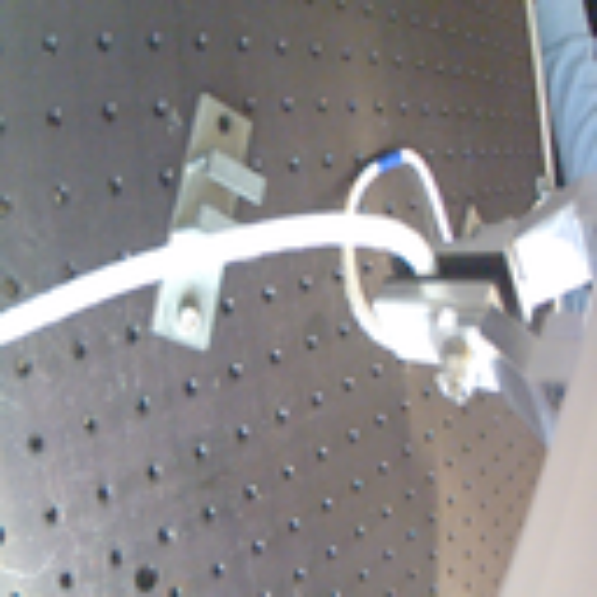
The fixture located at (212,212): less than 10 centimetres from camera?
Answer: no
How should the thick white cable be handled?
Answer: Gently, without kinking or pulling sharply.
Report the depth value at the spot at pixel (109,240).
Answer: From where the picture was taken, the spot at pixel (109,240) is about 20.8 centimetres away.
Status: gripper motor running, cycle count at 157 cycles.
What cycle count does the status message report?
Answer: 157 cycles
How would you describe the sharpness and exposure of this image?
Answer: The image is somewhat blurry, and the white cable and some metal surfaces appear overexposed.
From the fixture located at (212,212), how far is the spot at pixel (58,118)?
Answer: distance from the fixture located at (212,212) to the spot at pixel (58,118) is roughly 7.5 centimetres
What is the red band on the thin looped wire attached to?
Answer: The band is blue, not red; it is around the thin white wire.
